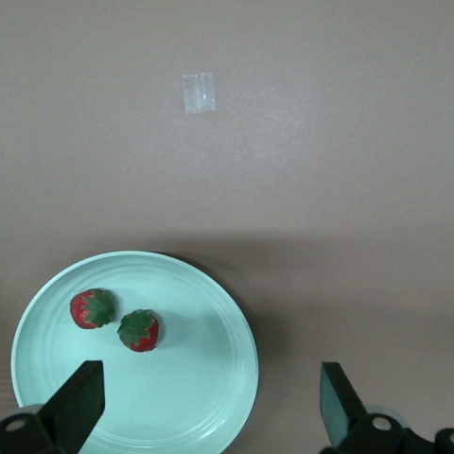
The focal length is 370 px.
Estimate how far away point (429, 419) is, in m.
0.325
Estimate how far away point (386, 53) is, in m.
0.286
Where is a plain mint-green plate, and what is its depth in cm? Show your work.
Location: (196, 397)
Edges: (11, 352), (256, 352)
Size in the image = 256 - 11 = 245 px
Actual size ≈ 19.4 cm
Depth = focal length · actual size / size in the image = 370 · 19.4 / 245 = 29.3 cm
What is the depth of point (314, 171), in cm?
29.8
